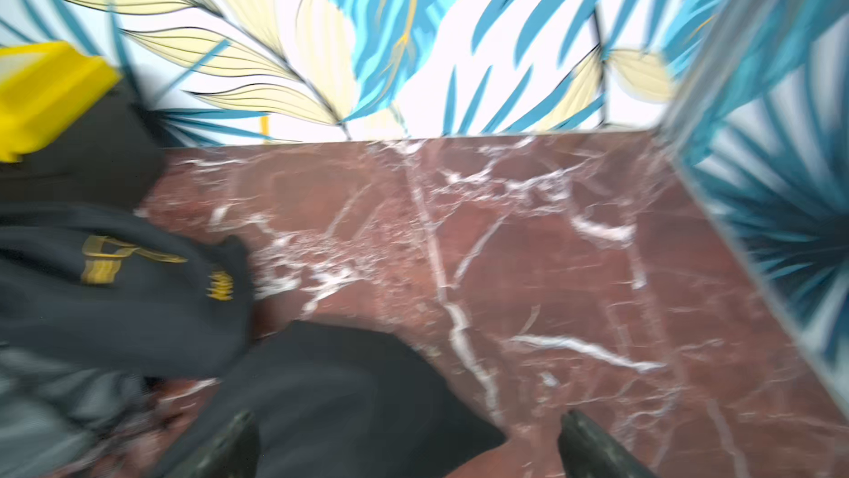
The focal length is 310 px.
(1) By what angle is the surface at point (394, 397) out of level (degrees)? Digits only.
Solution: 22
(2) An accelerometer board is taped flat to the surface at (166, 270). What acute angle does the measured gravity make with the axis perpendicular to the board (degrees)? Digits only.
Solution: 54
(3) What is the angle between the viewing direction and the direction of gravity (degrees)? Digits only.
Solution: 40
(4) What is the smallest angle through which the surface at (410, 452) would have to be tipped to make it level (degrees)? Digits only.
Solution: 33
